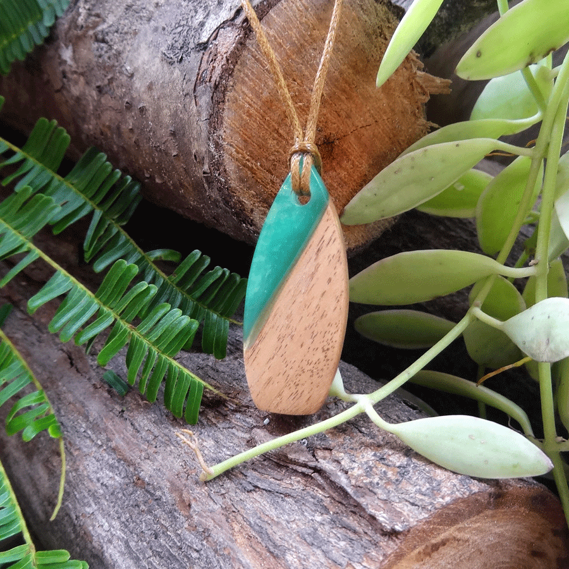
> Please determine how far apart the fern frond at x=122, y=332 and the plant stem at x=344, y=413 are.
Straight line: 2.2 in.
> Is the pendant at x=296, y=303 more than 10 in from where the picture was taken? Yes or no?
No.
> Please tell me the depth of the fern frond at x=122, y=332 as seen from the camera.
Depth: 6.9 in.
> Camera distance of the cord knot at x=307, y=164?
The cord knot at x=307, y=164 sits about 6.1 in away.
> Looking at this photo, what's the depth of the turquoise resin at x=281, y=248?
6.2 in or so.
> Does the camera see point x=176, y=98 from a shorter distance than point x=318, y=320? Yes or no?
No.
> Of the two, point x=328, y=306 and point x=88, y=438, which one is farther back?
Point x=88, y=438 lies farther out.
